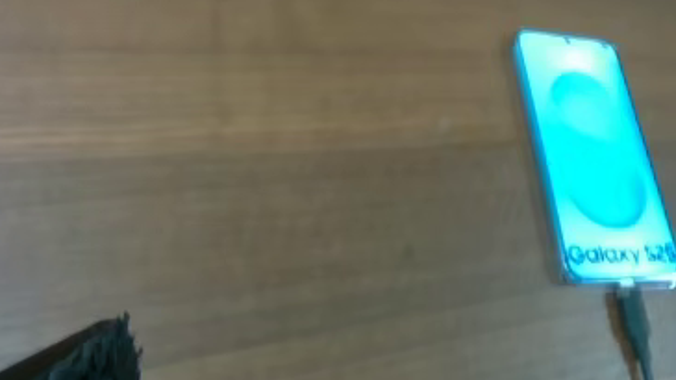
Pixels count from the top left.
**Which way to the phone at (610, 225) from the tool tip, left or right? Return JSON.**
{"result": "right"}

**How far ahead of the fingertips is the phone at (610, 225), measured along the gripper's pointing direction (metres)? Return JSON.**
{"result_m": 0.185}

